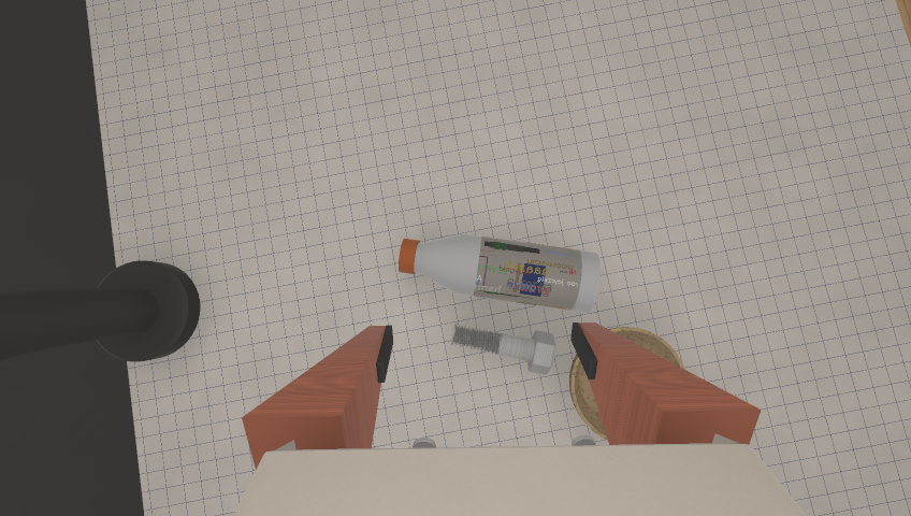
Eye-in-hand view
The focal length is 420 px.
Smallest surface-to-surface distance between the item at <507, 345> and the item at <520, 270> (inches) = 0.9
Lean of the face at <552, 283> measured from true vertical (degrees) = 74
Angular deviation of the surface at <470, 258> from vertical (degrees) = 83
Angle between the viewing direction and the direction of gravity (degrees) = 6
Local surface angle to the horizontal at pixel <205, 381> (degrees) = 0
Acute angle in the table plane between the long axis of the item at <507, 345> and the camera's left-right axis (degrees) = 12
